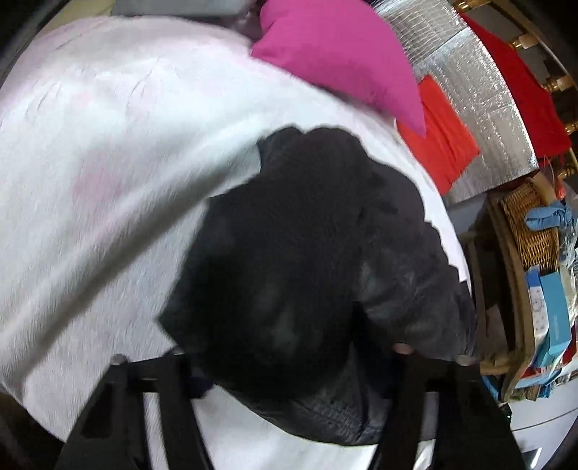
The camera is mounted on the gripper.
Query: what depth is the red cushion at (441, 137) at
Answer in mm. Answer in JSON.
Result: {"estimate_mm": 627}
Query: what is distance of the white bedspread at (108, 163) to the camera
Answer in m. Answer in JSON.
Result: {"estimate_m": 0.097}
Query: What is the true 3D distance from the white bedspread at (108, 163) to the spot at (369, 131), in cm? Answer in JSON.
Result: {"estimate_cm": 40.2}
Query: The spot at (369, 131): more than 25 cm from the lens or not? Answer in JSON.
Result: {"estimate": true}
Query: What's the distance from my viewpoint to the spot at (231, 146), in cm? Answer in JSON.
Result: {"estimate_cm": 15.2}
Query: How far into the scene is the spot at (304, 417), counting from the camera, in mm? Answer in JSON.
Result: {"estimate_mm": 79}
